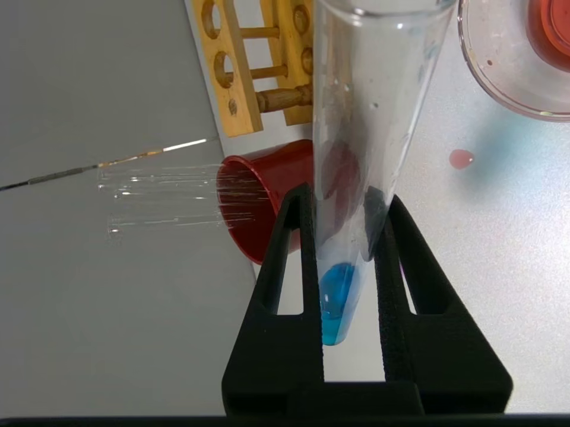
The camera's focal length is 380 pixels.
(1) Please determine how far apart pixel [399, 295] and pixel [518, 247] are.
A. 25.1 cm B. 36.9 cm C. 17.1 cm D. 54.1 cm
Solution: C
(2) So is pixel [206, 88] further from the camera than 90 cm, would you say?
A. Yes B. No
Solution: B
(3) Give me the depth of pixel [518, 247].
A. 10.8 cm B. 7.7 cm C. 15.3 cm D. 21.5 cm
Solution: D
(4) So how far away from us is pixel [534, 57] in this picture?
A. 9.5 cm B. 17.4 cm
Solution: B
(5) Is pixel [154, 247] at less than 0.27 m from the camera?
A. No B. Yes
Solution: A
